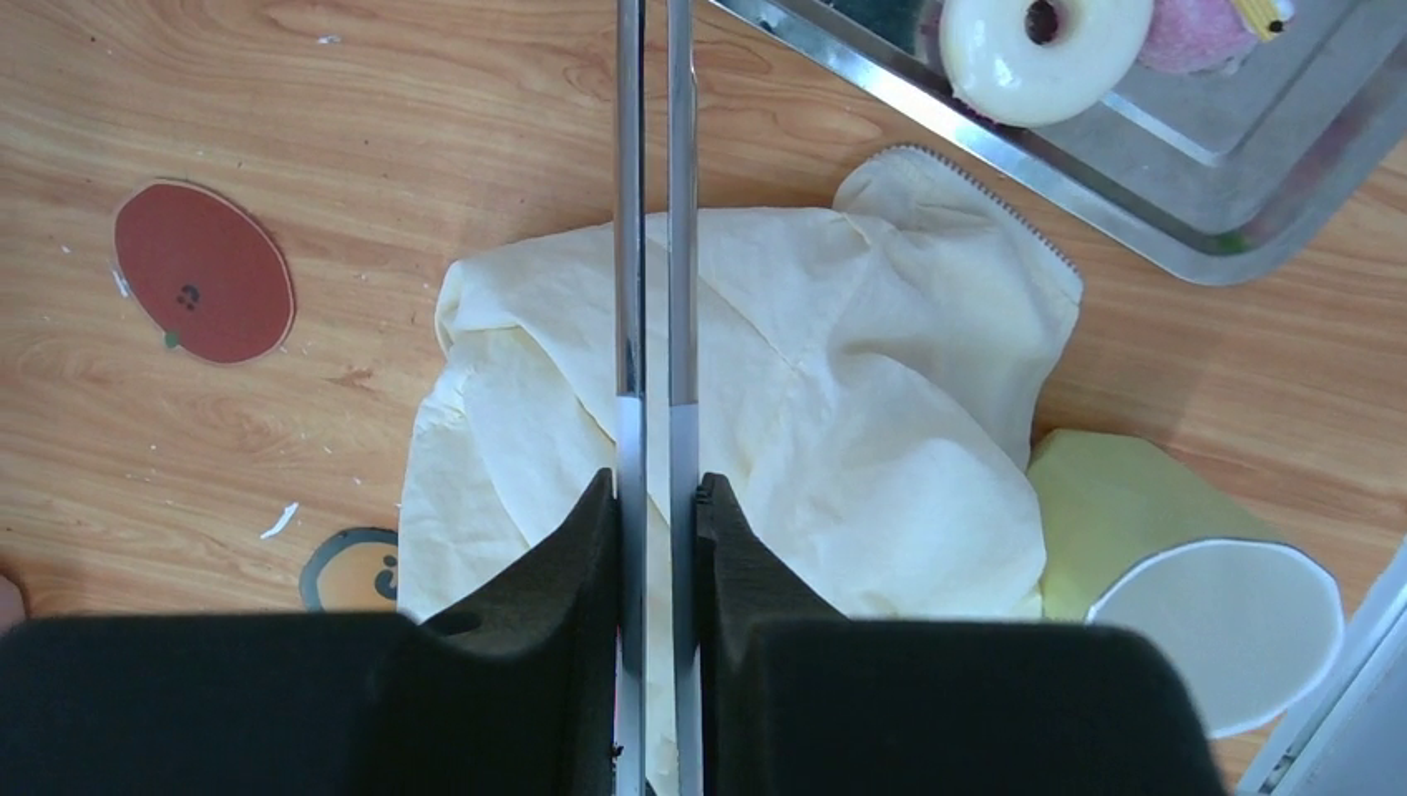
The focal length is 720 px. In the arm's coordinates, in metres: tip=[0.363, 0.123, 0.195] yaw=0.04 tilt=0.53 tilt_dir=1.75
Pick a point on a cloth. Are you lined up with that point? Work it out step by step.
Cloth: at (891, 302)
Where the gripper would land: (702, 355)
Gap right in the picture ≈ 0.066 m
Gap up in the picture ≈ 0.013 m
Picture right, in the arm's axes = (cos(yaw), sin(yaw)) = (cos(0.04), sin(0.04)) = (0.999, 0.040)
Picture up, in the arm's axes = (-sin(yaw), cos(yaw)) = (-0.040, 0.999)
Move = gap right × picture right + gap up × picture up = 0.066 × (0.999, 0.040) + 0.013 × (-0.040, 0.999) = (0.065, 0.016) m
New position = tip + move = (0.363, 0.123) + (0.065, 0.016) = (0.428, 0.139) m
Length of the move = √(0.065² + 0.016²) = 0.067 m
Lined up (within 0.02 m)? 0.067 ≥ 0.02, so no
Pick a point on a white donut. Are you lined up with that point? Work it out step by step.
White donut: at (1027, 83)
Where the gripper would land: (702, 355)
Gap right in the picture ≈ 0.110 m
Gap up in the picture ≈ 0.088 m
Picture right, in the arm's axes = (cos(yaw), sin(yaw)) = (cos(0.04), sin(0.04)) = (0.999, 0.040)
Picture up, in the arm's axes = (-sin(yaw), cos(yaw)) = (-0.040, 0.999)
Move = gap right × picture right + gap up × picture up = 0.110 × (0.999, 0.040) + 0.088 × (-0.040, 0.999) = (0.106, 0.092) m
New position = tip + move = (0.363, 0.123) + (0.106, 0.092) = (0.469, 0.215) m
Length of the move = √(0.106² + 0.092²) = 0.140 m
Lined up (within 0.02 m)? 0.140 ≥ 0.02, so no
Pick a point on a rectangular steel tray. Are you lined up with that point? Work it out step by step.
Rectangular steel tray: at (1208, 165)
Where the gripper would land: (702, 355)
Gap right in the picture ≈ 0.197 m
Gap up in the picture ≈ 0.060 m
Picture right, in the arm's axes = (cos(yaw), sin(yaw)) = (cos(0.04), sin(0.04)) = (0.999, 0.040)
Picture up, in the arm's axes = (-sin(yaw), cos(yaw)) = (-0.040, 0.999)
Move = gap right × picture right + gap up × picture up = 0.197 × (0.999, 0.040) + 0.060 × (-0.040, 0.999) = (0.194, 0.068) m
New position = tip + move = (0.363, 0.123) + (0.194, 0.068) = (0.557, 0.191) m
Length of the move = √(0.194² + 0.068²) = 0.206 m
Lined up (within 0.02 m)? 0.206 ≥ 0.02, so no
